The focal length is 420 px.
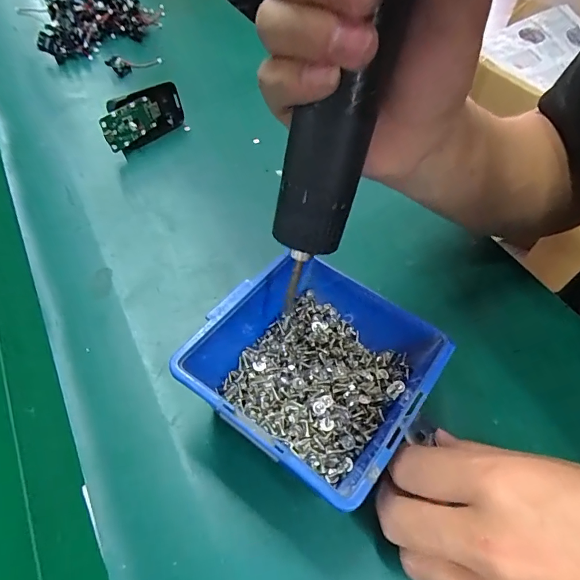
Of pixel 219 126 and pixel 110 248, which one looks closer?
pixel 110 248

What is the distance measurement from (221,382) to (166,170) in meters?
0.234

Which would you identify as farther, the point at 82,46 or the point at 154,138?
the point at 82,46

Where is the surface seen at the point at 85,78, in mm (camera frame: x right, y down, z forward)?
(-233, -241, 482)

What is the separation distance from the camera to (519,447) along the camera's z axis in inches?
9.93

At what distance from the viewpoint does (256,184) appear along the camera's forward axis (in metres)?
0.389

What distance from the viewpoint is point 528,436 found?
25.4cm

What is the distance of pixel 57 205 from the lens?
360mm

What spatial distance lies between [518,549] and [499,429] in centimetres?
11.1

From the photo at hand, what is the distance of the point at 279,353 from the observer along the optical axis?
10.49 inches

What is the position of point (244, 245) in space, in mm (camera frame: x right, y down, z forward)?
(-36, -35, 337)

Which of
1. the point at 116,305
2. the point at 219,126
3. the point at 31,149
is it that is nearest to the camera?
the point at 116,305

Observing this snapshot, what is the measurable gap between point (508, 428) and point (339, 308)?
0.416 ft

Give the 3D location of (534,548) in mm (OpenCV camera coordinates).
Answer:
(91, 96, 157)

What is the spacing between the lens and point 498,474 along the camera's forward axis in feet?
0.561

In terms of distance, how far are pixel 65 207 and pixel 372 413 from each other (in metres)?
0.305

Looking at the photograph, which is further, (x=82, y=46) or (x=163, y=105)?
(x=82, y=46)

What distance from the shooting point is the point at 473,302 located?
1.070 feet

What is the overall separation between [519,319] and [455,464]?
0.570 feet

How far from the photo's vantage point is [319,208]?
0.184m

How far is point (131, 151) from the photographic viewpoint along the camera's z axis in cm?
40.2

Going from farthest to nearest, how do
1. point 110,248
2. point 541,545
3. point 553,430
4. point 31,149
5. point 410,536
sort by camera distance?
point 31,149
point 110,248
point 553,430
point 410,536
point 541,545

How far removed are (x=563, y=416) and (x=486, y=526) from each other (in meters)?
0.130
